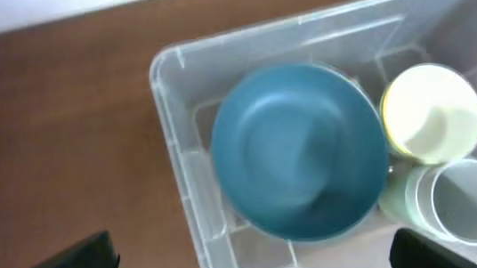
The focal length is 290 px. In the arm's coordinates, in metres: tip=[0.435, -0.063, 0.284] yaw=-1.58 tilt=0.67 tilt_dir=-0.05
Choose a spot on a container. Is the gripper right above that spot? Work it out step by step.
Container: pixel (170, 64)
Spot straight below the gripper: (248, 217)
Gap right in the image ~ -0.078 m
Gap up in the image ~ 0.144 m
Image right, in the arm's axes = (cos(yaw), sin(yaw)) = (cos(-1.58), sin(-1.58)) = (-0.009, -1.000)
Image up, in the arm's axes = (-sin(yaw), cos(yaw)) = (1.000, -0.009)
Move = gap right * image right + gap up * image up = -0.078 * (-0.009, -1.000) + 0.144 * (1.000, -0.009) = (0.145, 0.077) m
New position = tip + move = (0.435, -0.063) + (0.145, 0.077) = (0.580, 0.014) m
Distance to move = sqrt(0.145**2 + 0.077**2) = 0.164 m
Lined up (within 0.02 m)? 0.164 >= 0.02, so no
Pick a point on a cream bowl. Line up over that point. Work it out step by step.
Cream bowl: pixel (432, 111)
Spot straight below the gripper: (248, 217)
Gap right in the image ~ 0.250 m
Gap up in the image ~ 0.139 m
Image right, in the arm's axes = (cos(yaw), sin(yaw)) = (cos(-1.58), sin(-1.58)) = (-0.009, -1.000)
Image up, in the arm's axes = (-sin(yaw), cos(yaw)) = (1.000, -0.009)
Move = gap right * image right + gap up * image up = 0.250 * (-0.009, -1.000) + 0.139 * (1.000, -0.009) = (0.137, -0.251) m
New position = tip + move = (0.435, -0.063) + (0.137, -0.251) = (0.572, -0.314) m
Distance to move = sqrt(0.137**2 + (-0.251)**2) = 0.286 m
Already lined up (within 0.02 m)? 0.286 >= 0.02, so no
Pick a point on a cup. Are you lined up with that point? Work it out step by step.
Cup: pixel (469, 200)
Spot straight below the gripper: (248, 217)
Gap right in the image ~ 0.227 m
Gap up in the image ~ 0.019 m
Image right, in the arm's axes = (cos(yaw), sin(yaw)) = (cos(-1.58), sin(-1.58)) = (-0.009, -1.000)
Image up, in the arm's axes = (-sin(yaw), cos(yaw)) = (1.000, -0.009)
Move = gap right * image right + gap up * image up = 0.227 * (-0.009, -1.000) + 0.019 * (1.000, -0.009) = (0.017, -0.227) m
New position = tip + move = (0.435, -0.063) + (0.017, -0.227) = (0.452, -0.290) m
Distance to move = sqrt(0.017**2 + (-0.227)**2) = 0.228 m
Lined up (within 0.02 m)? 0.228 >= 0.02, so no
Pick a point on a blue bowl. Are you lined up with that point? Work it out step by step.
Blue bowl: pixel (297, 151)
Spot straight below the gripper: (248, 217)
Gap right in the image ~ 0.062 m
Gap up in the image ~ 0.080 m
Image right, in the arm's axes = (cos(yaw), sin(yaw)) = (cos(-1.58), sin(-1.58)) = (-0.009, -1.000)
Image up, in the arm's axes = (-sin(yaw), cos(yaw)) = (1.000, -0.009)
Move = gap right * image right + gap up * image up = 0.062 * (-0.009, -1.000) + 0.080 * (1.000, -0.009) = (0.079, -0.063) m
New position = tip + move = (0.435, -0.063) + (0.079, -0.063) = (0.514, -0.126) m
Distance to move = sqrt(0.079**2 + (-0.063)**2) = 0.101 m
Lined up (within 0.02 m)? 0.101 >= 0.02, so no
